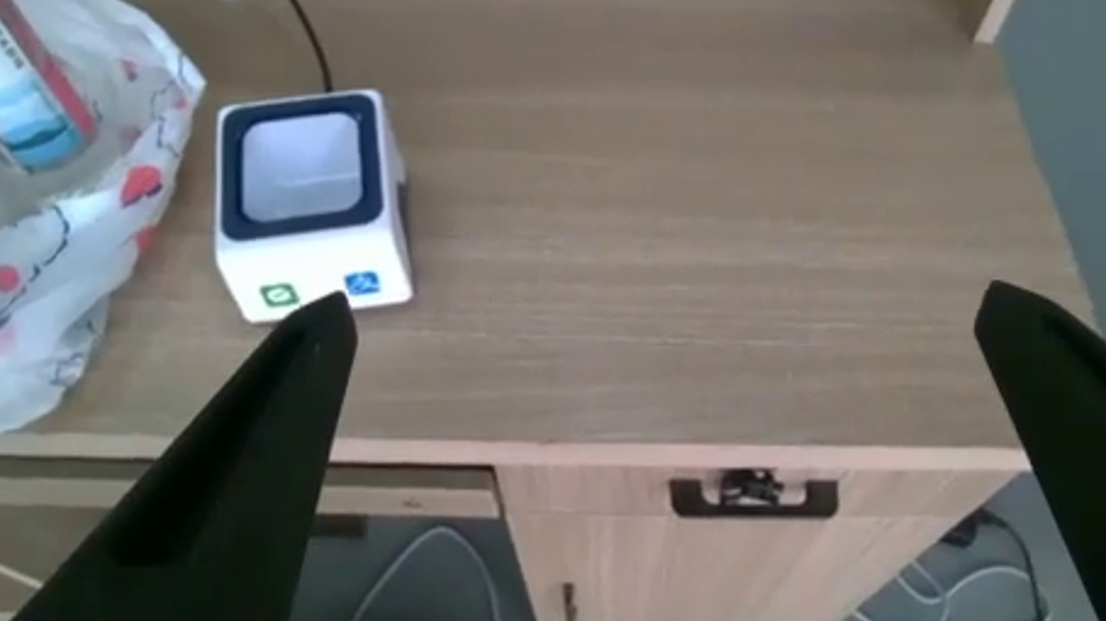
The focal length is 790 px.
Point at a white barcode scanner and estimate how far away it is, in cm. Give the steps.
Location: (313, 174)
Endpoints: (218, 217), (402, 196)
Size in the image = sqrt((402 - 218)**2 + (217 - 196)**2) = 185 px
True size ~ 9.6 cm
Depth = focal length * true size / size in the image = 790 * 9.6 / 185 = 41.0 cm
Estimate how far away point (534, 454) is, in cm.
42.8
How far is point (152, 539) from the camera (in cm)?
7.8
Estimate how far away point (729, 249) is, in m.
0.491
